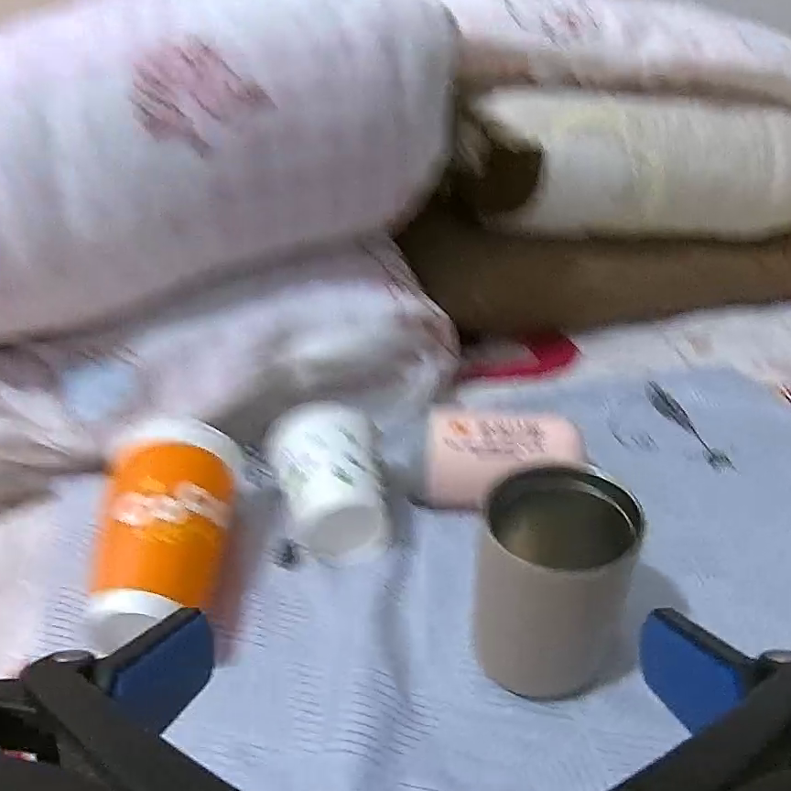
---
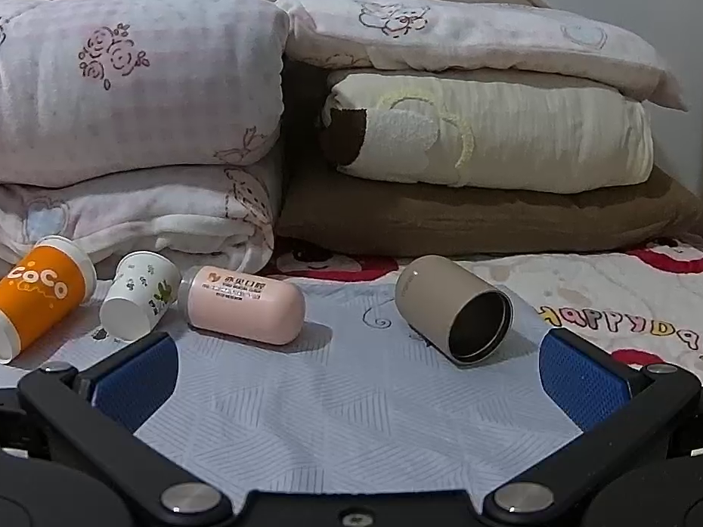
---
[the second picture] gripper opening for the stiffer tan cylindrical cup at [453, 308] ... 7.6 cm
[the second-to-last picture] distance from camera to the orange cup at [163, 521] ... 35.5 cm
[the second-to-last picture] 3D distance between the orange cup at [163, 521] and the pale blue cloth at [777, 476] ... 44.4 cm
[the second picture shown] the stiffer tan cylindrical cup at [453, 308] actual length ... 12.0 cm
